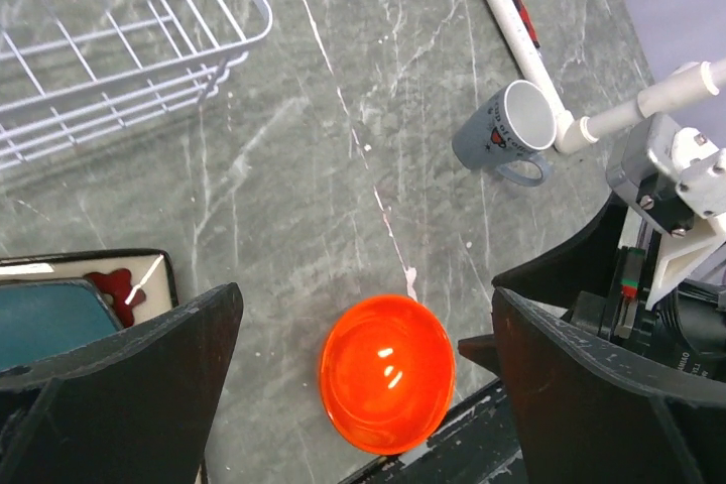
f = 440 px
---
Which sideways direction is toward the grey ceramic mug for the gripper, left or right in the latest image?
right

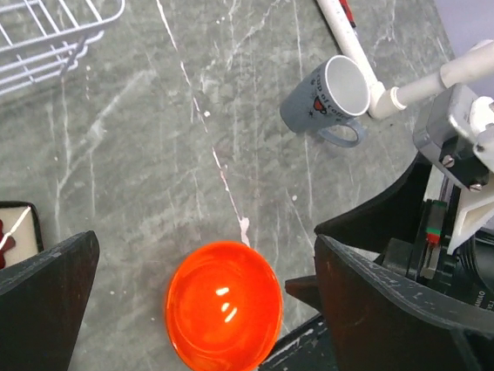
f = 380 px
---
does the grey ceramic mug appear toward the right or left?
right

